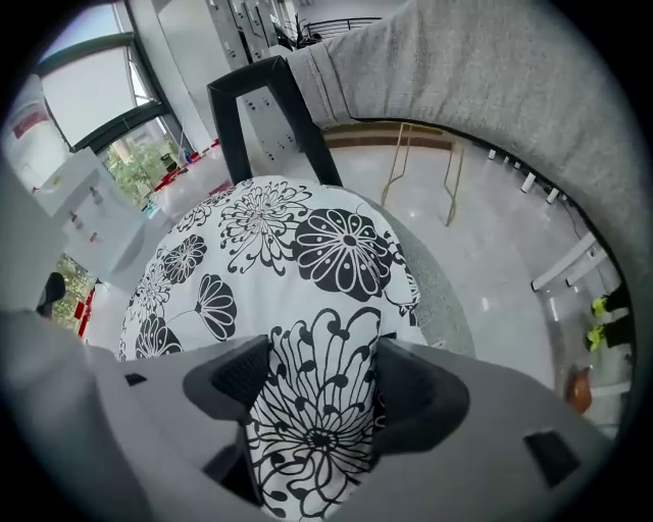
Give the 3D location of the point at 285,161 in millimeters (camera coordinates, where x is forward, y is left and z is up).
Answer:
(1392, 385, 1054)

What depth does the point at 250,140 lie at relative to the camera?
94.7 centimetres

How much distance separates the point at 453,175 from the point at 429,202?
0.499m

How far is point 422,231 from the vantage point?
70.4 centimetres

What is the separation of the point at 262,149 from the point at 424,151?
157.9 cm

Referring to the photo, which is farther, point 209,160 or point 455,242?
point 209,160

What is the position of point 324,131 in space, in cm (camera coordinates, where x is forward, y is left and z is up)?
(155.6, -2.7, 164.4)

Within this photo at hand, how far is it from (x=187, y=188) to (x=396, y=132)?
206.5 centimetres

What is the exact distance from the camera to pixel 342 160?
4.162 ft

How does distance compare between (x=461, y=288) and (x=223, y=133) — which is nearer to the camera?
(x=223, y=133)

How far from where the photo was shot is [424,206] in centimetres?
79.4

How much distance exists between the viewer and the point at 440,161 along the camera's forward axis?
1070 mm

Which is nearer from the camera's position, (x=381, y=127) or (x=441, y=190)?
(x=441, y=190)

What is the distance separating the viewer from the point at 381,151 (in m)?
1.292

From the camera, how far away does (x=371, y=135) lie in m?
1.362

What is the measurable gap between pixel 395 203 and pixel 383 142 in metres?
1.121

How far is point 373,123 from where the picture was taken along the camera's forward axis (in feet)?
4.644
